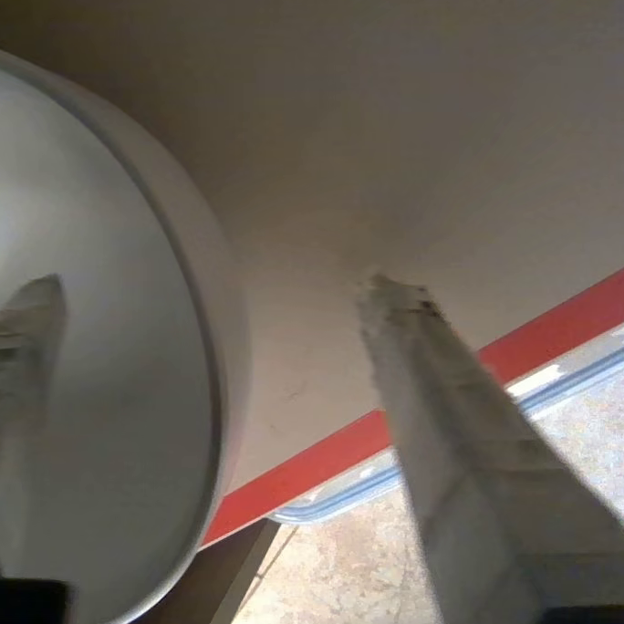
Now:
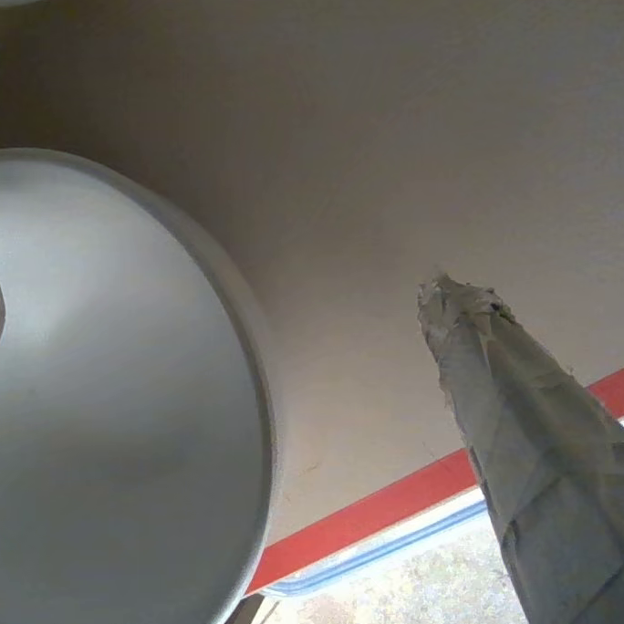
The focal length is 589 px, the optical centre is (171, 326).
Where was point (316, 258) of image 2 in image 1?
[290, 159]
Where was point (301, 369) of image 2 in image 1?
[281, 286]
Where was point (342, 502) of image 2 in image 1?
[332, 429]
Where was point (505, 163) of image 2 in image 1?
[507, 22]
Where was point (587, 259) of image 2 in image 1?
[606, 131]
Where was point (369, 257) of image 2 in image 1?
[350, 152]
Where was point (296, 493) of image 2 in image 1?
[283, 422]
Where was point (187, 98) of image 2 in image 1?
out of view
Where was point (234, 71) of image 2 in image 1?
out of view
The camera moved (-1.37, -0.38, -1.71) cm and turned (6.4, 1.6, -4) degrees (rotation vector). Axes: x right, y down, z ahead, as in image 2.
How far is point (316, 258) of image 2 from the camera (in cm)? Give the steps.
Same point in image 1: (290, 159)
Lens distortion: small
Corrected for the turn = (290, 159) rotated by (-6.4, -1.6, 4) degrees = (279, 237)
Disparity in x = 279 - 316 = -37 px
Pixels from centre = 279 - 171 = 108 px
Depth = (focal length · move right - pixels from centre · move ahead) / disparity = (589 · (-1.37) - 108 · (-1.71)) / (-37) = (-806.93 - (-184.68)) / (-37) = -622.25 / (-37) = 16.8 cm
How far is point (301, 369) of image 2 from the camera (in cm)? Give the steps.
Same point in image 1: (281, 286)
Lens distortion: small
Corrected for the turn = (281, 286) rotated by (-6.4, -1.6, 4) degrees = (264, 359)
Disparity in x = 264 - 301 = -37 px
Pixels from centre = 264 - 171 = 93 px
Depth = (focal length · move right - pixels from centre · move ahead) / disparity = (589 · (-1.37) - 93 · (-1.71)) / (-37) = (-806.93 - (-159.03)) / (-37) = -647.9 / (-37) = 17.5 cm
